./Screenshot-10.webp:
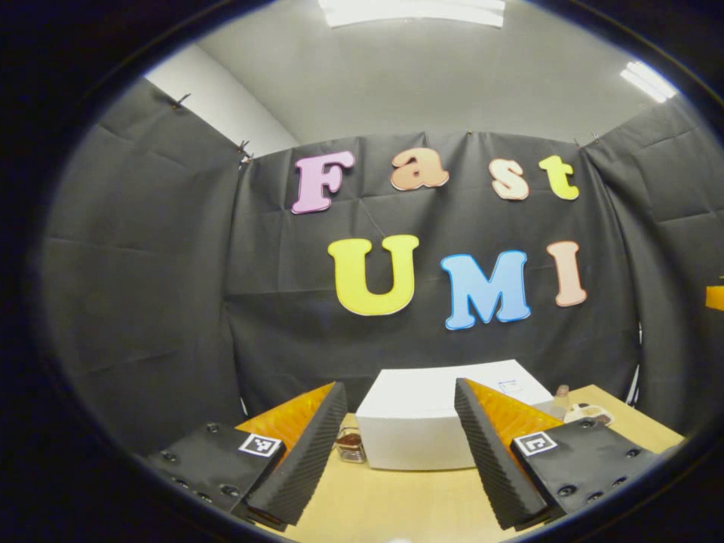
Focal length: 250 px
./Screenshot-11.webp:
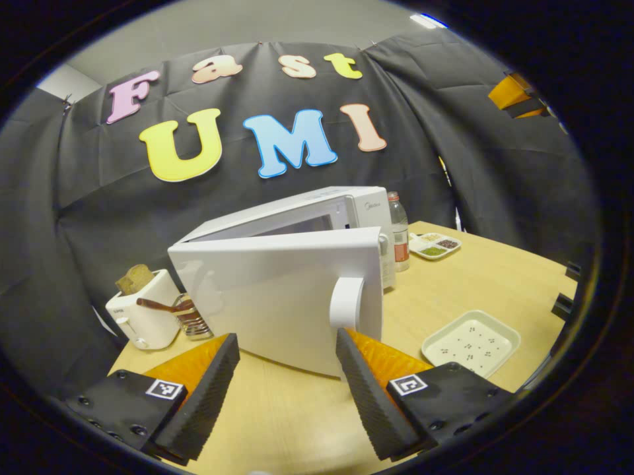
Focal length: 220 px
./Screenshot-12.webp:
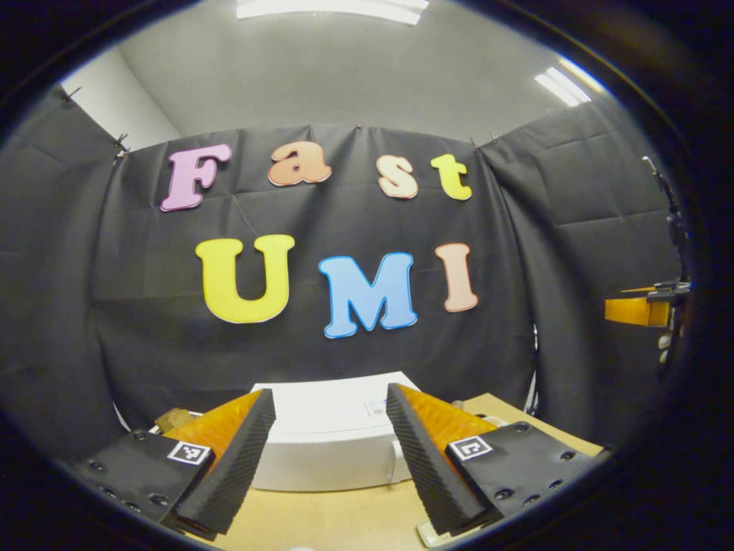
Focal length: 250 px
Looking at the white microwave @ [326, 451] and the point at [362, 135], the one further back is the point at [362, 135].
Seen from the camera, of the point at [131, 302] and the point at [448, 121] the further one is the point at [448, 121].
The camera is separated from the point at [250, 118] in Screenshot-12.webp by 160 centimetres.
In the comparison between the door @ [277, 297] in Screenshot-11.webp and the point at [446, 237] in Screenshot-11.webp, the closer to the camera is the door @ [277, 297] in Screenshot-11.webp.
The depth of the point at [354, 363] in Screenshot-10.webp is 89 centimetres.
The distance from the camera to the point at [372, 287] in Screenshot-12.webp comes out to 93 centimetres.
